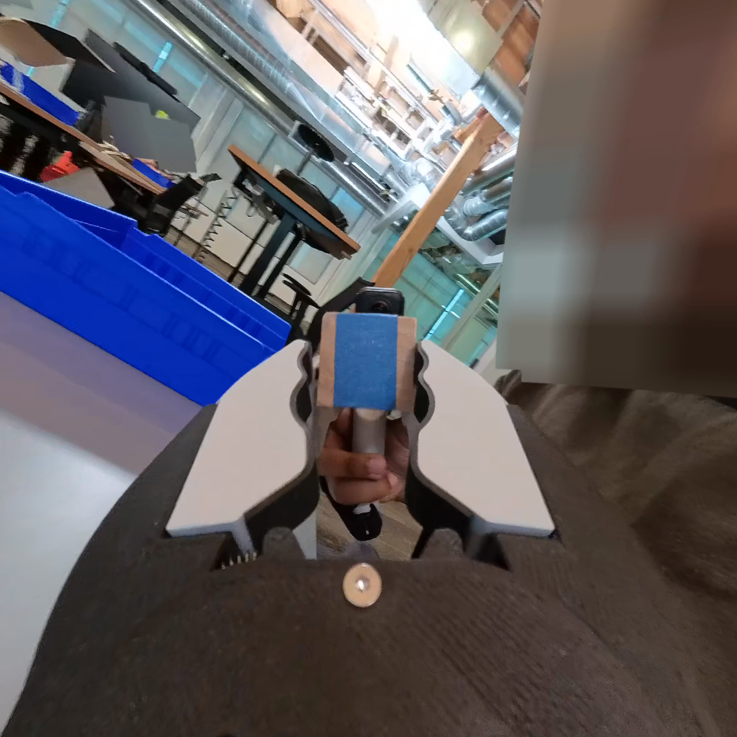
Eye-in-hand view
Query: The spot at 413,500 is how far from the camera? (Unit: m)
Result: 0.08 m
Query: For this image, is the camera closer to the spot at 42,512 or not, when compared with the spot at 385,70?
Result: Yes
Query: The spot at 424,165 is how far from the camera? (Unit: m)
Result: 3.79 m
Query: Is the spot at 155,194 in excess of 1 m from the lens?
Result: Yes
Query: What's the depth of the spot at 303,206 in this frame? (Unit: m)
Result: 1.56 m
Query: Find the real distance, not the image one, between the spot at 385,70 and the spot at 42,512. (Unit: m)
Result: 4.37 m
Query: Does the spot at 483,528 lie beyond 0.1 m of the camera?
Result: No
